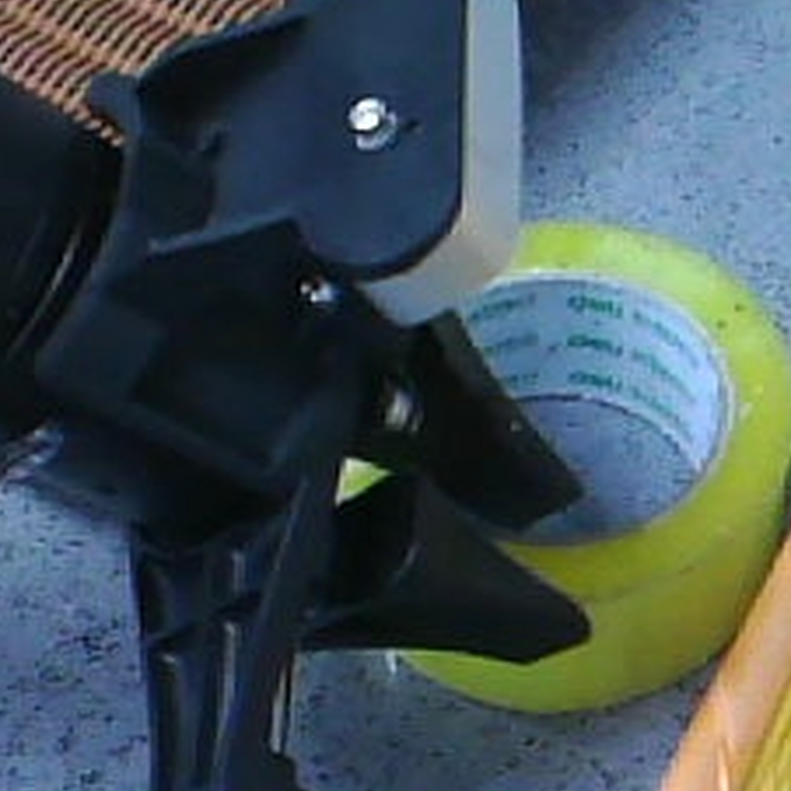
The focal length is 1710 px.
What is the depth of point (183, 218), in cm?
25.7
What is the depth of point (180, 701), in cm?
27.6
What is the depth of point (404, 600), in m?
0.300
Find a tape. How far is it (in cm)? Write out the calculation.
Location: (645, 358)
Opposite edges: (575, 708), (656, 236)
Size in pixels = √((656 − 575)² + (708 − 236)²) = 479 px
True size ≈ 11.4 cm
Depth = focal length × true size ÷ size in pixels = 1710 × 11.4 ÷ 479 = 40.7 cm
